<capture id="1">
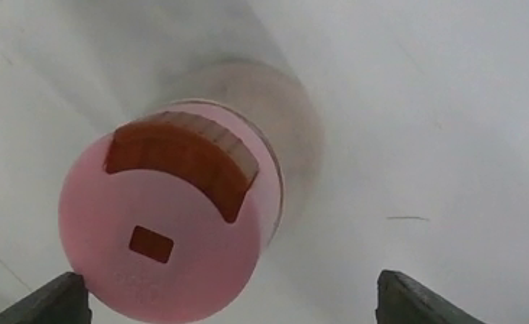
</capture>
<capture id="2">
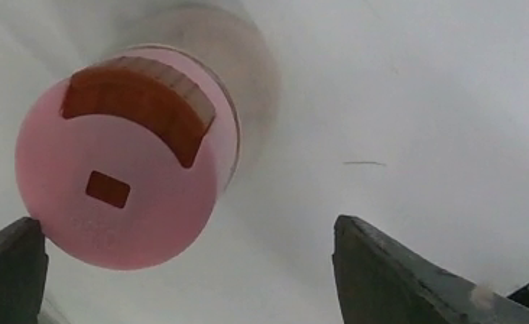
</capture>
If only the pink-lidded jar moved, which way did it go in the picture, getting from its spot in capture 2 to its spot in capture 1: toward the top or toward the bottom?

toward the bottom

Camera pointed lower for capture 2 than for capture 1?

yes

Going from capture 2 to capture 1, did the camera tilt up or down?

up

